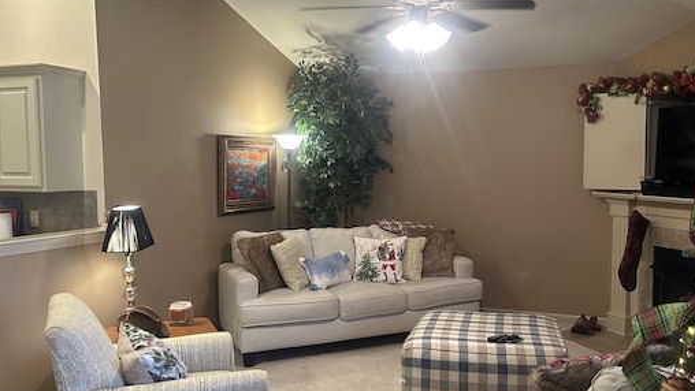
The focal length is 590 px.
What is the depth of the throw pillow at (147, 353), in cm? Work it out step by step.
Opposite edges: (119, 363), (184, 363)
Physical size ≈ 27.1 cm
Size in pixels = 184 - 119 = 65 px
Depth = focal length × physical size / size in pixels = 590 × 27.1 / 65 = 246.0 cm
